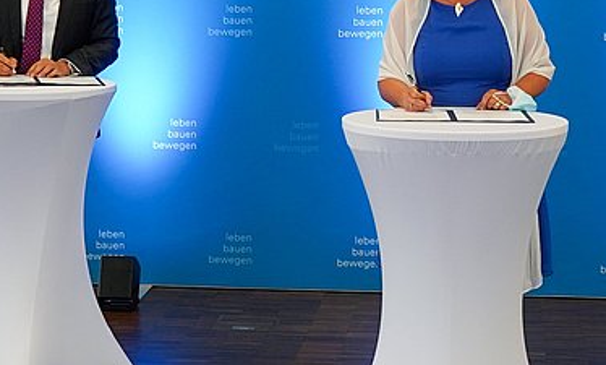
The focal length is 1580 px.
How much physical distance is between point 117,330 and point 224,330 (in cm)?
40

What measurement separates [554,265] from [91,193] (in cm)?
191

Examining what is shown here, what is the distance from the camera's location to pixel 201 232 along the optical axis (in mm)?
6507

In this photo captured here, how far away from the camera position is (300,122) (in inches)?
252

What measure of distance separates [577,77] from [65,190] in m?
2.38

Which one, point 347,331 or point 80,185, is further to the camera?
point 347,331

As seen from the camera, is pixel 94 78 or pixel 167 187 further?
pixel 167 187

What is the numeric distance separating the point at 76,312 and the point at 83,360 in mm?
163

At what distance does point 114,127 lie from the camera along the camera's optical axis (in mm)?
6455

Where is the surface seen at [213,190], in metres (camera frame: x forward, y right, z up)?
(6.49, -0.37, -0.03)

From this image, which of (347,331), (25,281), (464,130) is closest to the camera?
(464,130)

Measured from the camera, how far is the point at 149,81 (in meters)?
6.43

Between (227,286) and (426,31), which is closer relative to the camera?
(426,31)

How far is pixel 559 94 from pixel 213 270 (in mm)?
1580

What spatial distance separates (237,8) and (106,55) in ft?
3.70

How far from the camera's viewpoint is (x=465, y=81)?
16.1ft

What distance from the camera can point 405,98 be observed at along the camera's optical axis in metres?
4.72

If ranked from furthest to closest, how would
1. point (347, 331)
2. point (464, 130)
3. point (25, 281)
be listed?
point (347, 331) > point (25, 281) > point (464, 130)

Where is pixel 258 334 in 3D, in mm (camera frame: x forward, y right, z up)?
(5793, -164, -557)

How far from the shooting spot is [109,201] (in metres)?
6.51

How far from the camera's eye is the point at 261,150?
254 inches

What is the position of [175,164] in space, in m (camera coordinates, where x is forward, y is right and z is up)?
(6.47, -0.52, 0.07)

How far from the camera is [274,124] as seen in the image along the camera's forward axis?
253 inches
